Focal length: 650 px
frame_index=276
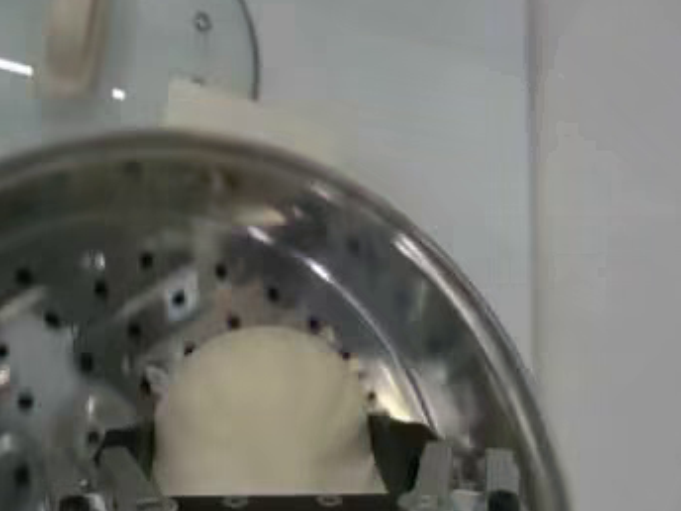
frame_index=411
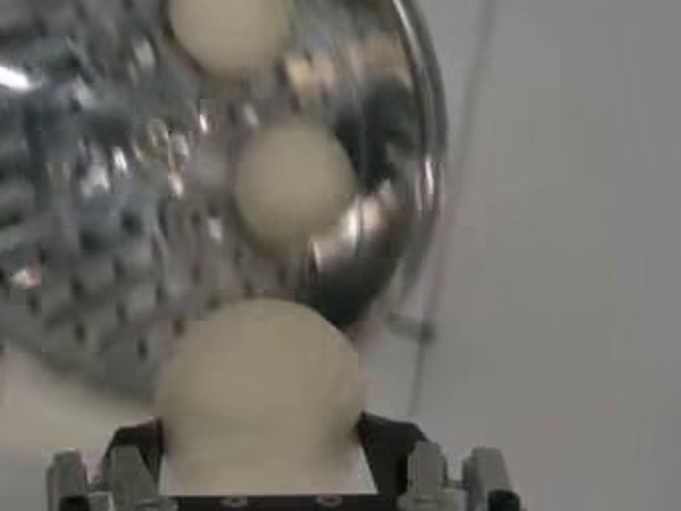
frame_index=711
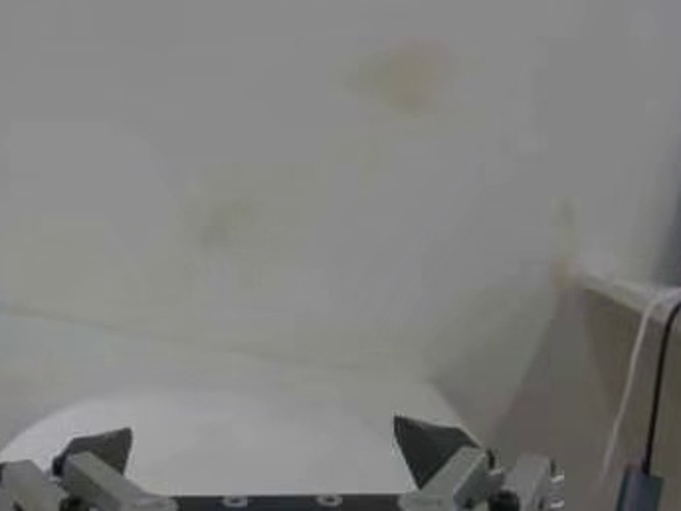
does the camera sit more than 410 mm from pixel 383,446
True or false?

True.

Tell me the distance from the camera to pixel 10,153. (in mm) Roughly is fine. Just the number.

640

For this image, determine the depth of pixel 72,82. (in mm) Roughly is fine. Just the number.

641

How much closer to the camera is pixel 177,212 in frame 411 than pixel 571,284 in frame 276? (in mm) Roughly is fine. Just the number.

195

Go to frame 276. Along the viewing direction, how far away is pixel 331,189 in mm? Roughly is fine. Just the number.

264

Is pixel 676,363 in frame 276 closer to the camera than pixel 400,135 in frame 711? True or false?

True.

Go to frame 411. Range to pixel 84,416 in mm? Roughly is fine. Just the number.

279

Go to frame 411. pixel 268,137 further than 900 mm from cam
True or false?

False.

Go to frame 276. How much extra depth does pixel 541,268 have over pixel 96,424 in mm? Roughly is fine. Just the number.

325

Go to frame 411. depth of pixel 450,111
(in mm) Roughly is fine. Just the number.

699

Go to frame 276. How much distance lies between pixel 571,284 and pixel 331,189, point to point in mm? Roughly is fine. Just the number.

359

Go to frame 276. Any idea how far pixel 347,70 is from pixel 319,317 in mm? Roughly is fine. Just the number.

312

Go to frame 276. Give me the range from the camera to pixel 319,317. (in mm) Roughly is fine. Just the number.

302

